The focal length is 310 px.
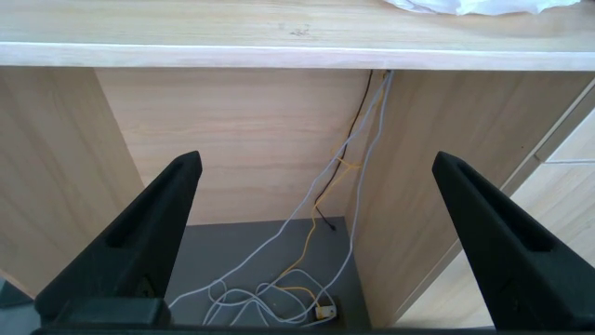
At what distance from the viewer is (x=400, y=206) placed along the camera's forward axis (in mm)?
785

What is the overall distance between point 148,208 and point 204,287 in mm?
1050

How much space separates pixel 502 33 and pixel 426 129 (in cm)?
36.2

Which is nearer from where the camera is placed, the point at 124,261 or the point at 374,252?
the point at 124,261

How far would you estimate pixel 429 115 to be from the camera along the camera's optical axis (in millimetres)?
637

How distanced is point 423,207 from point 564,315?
66.0cm

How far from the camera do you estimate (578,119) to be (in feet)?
1.198

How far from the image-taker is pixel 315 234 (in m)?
1.187

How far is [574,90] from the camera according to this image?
35.9 centimetres

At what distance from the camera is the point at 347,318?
1029 millimetres

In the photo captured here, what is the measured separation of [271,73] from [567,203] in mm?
647

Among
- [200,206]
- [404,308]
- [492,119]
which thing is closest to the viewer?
[492,119]

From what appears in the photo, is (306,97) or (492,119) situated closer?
(492,119)

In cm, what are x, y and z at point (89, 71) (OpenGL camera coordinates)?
(-46.8, 24.3, -69.7)

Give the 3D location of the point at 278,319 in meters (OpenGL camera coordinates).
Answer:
(-0.054, -0.465, -1.008)

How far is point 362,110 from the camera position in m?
0.864

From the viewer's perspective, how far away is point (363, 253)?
1.065 meters

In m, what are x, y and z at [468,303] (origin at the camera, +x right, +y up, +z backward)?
(0.442, -0.322, -0.782)

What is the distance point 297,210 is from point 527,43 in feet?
3.156

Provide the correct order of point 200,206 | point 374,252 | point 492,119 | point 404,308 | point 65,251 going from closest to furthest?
1. point 492,119
2. point 65,251
3. point 404,308
4. point 374,252
5. point 200,206

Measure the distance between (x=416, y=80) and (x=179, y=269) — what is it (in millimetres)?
952

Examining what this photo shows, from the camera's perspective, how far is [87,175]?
67.5 cm

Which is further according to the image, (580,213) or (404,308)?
(404,308)
